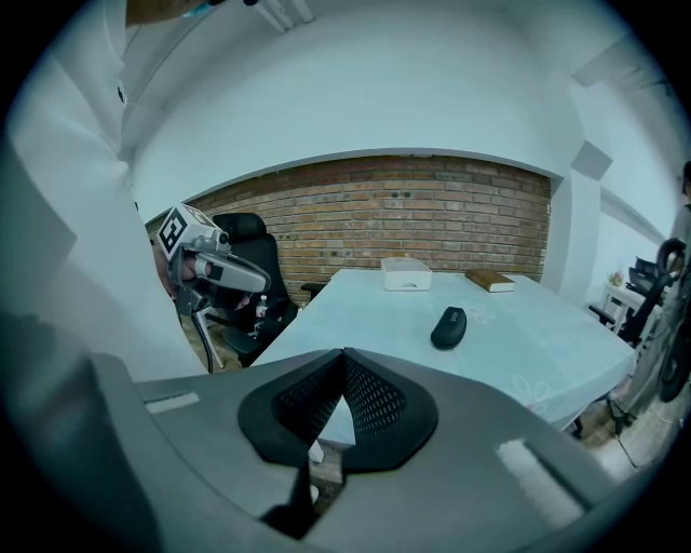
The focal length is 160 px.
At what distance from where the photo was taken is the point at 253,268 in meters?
0.209

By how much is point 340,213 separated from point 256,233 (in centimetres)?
55.5

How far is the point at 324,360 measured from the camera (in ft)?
0.301

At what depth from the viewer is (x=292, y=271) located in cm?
117.5

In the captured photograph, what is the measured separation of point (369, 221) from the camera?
0.961m

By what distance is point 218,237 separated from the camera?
0.219m

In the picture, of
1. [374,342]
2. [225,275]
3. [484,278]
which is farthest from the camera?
[484,278]

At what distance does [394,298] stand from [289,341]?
0.396 m

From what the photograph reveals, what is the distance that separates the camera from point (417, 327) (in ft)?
1.338

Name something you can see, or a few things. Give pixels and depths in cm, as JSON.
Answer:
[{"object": "book", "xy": [491, 282], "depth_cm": 58.2}, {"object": "case", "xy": [447, 325], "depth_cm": 33.5}]

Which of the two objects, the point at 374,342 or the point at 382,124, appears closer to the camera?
the point at 374,342

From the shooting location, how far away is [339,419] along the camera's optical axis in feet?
0.631

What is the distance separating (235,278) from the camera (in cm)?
19.1

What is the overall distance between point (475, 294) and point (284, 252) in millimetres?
1178

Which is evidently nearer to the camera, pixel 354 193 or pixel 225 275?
pixel 225 275

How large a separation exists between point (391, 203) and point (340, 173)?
1.205 ft

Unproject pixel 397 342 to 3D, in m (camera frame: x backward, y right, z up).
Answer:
(-0.357, 0.120, -0.165)

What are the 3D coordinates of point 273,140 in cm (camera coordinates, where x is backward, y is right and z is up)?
(-84.9, -48.2, 87.1)
